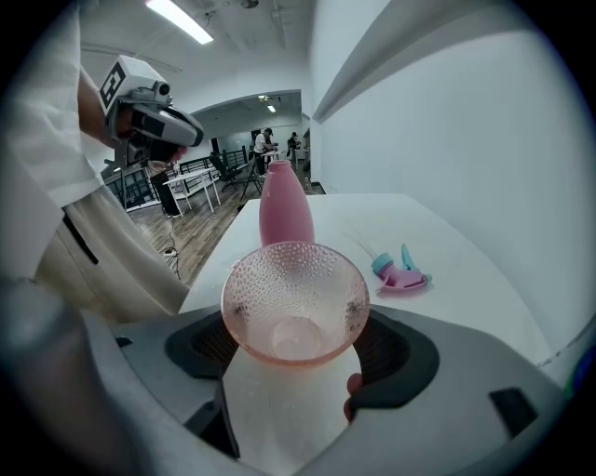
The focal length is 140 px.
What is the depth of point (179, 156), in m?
0.159
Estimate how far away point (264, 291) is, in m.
0.094
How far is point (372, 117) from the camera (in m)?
0.667
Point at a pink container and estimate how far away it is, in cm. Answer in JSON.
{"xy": [284, 212], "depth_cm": 16.7}
